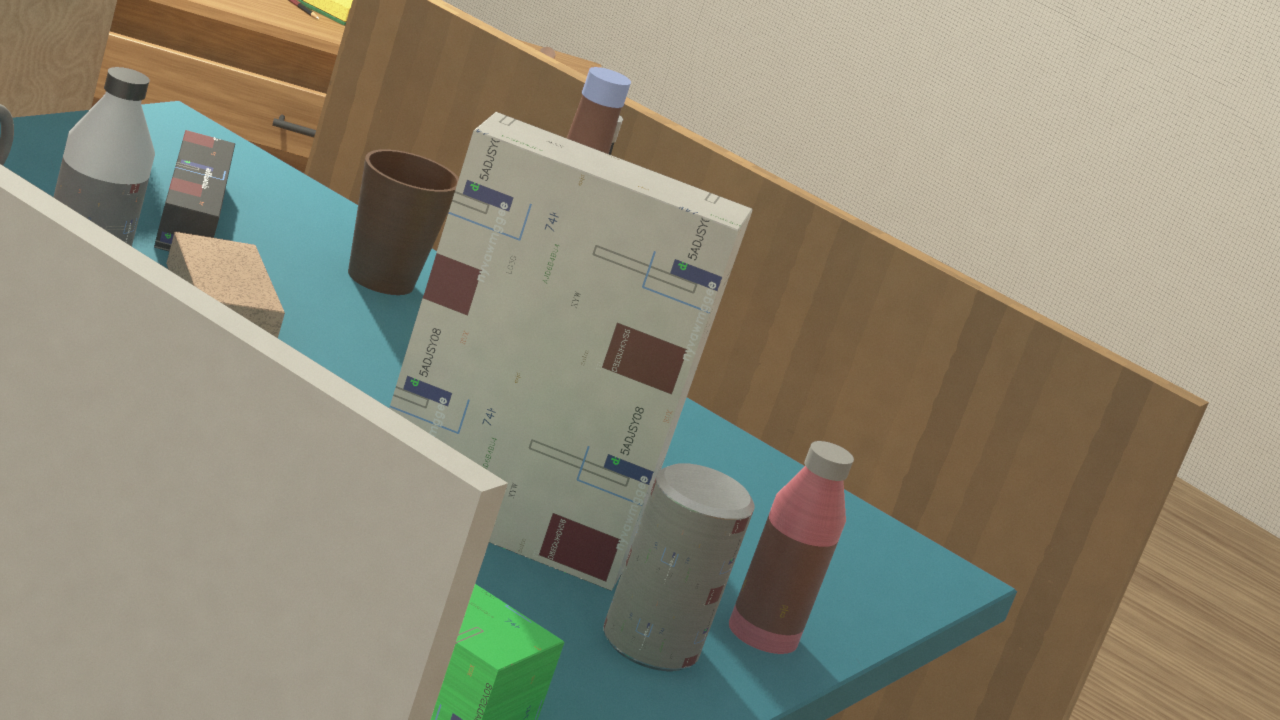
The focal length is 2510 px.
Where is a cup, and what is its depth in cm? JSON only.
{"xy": [398, 219], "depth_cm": 201.3}
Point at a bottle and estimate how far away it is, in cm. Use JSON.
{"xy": [793, 553], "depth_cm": 166.4}
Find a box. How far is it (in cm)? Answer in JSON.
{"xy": [228, 277], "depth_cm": 190.6}
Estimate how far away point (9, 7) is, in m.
2.241
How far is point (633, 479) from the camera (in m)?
1.671
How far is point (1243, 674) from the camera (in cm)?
413.3
